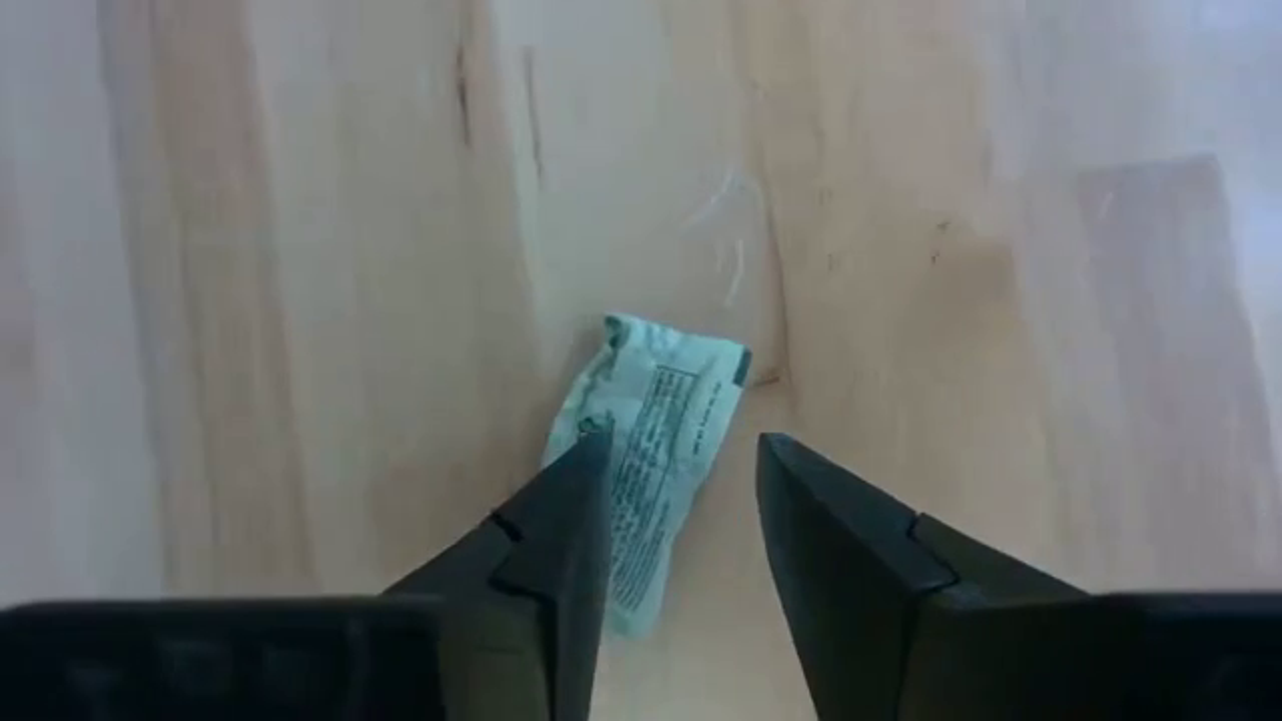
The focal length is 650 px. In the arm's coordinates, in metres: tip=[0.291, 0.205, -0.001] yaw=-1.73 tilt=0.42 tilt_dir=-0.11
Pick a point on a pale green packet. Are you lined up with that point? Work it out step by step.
Pale green packet: pixel (656, 387)
Where the gripper would land: (699, 466)
Gap right in the picture ≈ -0.007 m
Gap up in the picture ≈ 0.014 m
Picture right, in the arm's axes = (cos(yaw), sin(yaw)) = (cos(-1.73), sin(-1.73)) = (-0.159, -0.987)
Picture up, in the arm's axes = (-sin(yaw), cos(yaw)) = (0.987, -0.159)
Move = gap right * picture right + gap up * picture up = -0.007 * (-0.159, -0.987) + 0.014 * (0.987, -0.159) = (0.015, 0.005) m
New position = tip + move = (0.291, 0.205) + (0.015, 0.005) = (0.306, 0.210) m
Distance to move = sqrt(0.015^2 + 0.005^2) = 0.016 m
Lined up (within 0.02 m)? 0.016 < 0.02, so yes
